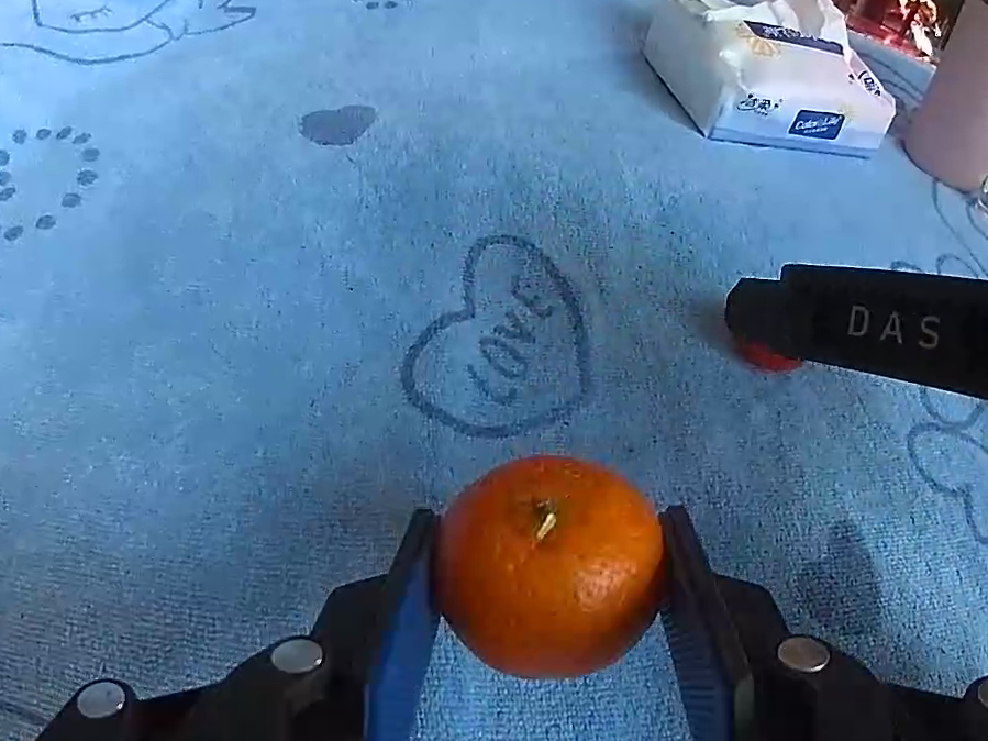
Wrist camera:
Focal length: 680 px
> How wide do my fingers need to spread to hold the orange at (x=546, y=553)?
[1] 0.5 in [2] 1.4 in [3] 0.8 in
2
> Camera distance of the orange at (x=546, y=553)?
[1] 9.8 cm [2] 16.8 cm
1
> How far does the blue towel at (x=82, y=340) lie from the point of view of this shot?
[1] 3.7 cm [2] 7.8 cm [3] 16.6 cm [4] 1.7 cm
3
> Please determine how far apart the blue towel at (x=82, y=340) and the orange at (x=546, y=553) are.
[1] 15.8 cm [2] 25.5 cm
1
